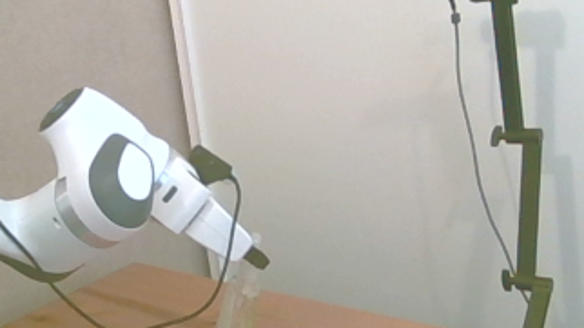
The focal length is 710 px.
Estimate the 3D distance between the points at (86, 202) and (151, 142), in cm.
14.0
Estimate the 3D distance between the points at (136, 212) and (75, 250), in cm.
7.8
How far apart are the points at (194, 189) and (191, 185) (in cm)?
0.7
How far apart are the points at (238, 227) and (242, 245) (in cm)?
2.3
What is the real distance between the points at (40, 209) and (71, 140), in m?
0.077
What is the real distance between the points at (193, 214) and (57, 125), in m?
0.174
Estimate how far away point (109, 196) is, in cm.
69.3
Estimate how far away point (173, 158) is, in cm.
82.2
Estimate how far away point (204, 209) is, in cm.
79.4
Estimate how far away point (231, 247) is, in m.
0.807
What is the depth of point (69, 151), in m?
0.725
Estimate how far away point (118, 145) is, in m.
0.716
